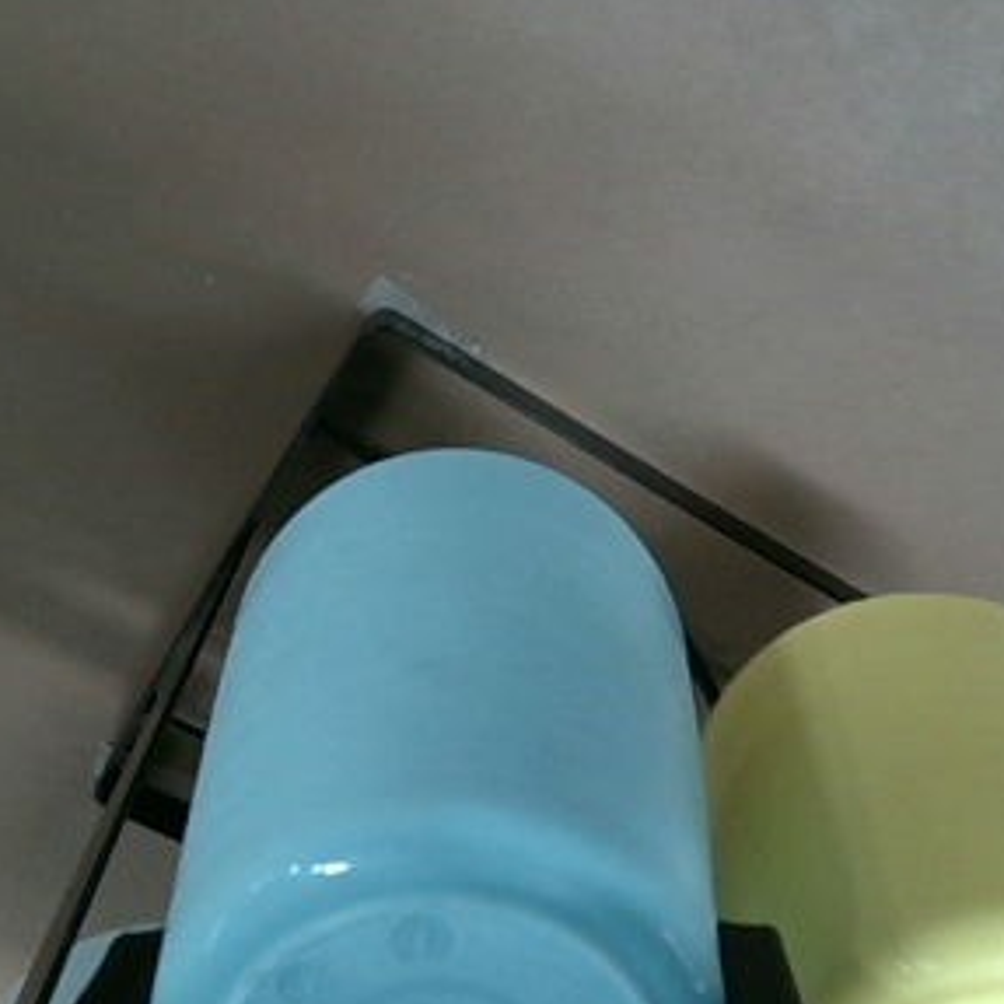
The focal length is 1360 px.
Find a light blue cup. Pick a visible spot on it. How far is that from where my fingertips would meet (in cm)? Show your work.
Where the fingertips would meet: pixel (450, 989), depth ≈ 16.4 cm
Light blue cup: pixel (435, 1002), depth ≈ 13.0 cm
Ahead = object depth - fingertip depth = 13.0 - 16.4 = -3.4 cm
Right of the fingertips ≈ 0.1 cm
Down from the fingertips ≈ -1.2 cm
Distance = sqrt(ahead^2 + right^2 + down^2) = sqrt((-3.4)^2 + 0.1^2 + (-1.2)^2) = 3.6 cm
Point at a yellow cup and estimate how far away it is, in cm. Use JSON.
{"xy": [939, 813], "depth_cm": 19.9}
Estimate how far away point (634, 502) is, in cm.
30.1
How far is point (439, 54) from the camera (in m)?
0.266
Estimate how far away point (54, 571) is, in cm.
30.0
